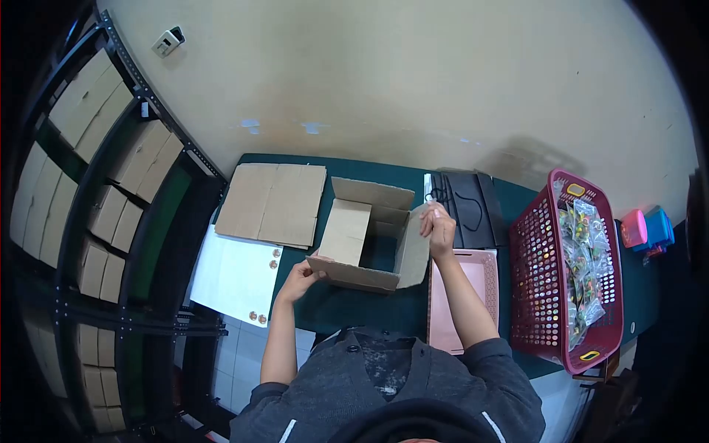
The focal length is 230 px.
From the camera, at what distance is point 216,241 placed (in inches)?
29.25

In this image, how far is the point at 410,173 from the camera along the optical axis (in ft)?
2.774

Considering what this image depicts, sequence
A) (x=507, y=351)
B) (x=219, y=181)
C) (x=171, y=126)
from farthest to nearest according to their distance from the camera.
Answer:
(x=219, y=181), (x=171, y=126), (x=507, y=351)

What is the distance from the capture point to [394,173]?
2.802 ft

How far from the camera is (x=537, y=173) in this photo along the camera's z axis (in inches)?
25.90

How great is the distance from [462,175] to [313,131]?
0.576 meters

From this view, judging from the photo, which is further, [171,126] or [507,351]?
[171,126]

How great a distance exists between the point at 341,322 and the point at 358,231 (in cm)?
27.9

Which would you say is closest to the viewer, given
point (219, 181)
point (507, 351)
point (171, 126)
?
point (507, 351)

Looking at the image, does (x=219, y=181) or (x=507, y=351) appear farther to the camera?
(x=219, y=181)

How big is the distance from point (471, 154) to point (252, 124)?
837 mm

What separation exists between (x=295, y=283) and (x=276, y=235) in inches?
12.41

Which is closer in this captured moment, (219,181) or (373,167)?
(373,167)

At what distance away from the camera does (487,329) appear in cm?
37.1

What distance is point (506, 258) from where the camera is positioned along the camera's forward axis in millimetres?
690

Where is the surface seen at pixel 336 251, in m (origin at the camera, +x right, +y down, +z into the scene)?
(-0.051, 0.062, 0.529)

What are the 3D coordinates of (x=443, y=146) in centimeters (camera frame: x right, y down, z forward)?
(30.4, -27.9, 73.2)

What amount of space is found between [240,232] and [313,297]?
362 mm

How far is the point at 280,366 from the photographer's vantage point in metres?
0.391

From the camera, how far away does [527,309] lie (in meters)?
0.489

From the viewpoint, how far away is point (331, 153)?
0.815 m

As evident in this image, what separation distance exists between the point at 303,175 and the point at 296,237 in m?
0.234

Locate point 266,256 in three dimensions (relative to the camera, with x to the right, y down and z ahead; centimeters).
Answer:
(-31.5, 10.9, 73.0)
